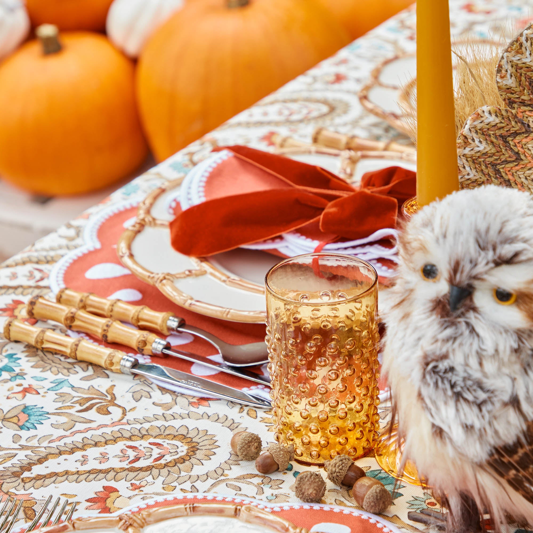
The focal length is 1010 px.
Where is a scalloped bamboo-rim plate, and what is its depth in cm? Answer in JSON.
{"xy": [210, 263], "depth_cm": 81.9}
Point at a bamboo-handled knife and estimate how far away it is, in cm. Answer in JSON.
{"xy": [124, 334], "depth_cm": 77.6}
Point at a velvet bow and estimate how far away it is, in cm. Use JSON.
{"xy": [291, 205], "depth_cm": 81.8}
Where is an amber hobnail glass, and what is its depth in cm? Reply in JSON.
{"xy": [323, 354], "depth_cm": 63.5}
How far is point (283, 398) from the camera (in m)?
0.65
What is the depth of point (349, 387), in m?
0.64
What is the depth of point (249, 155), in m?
0.91
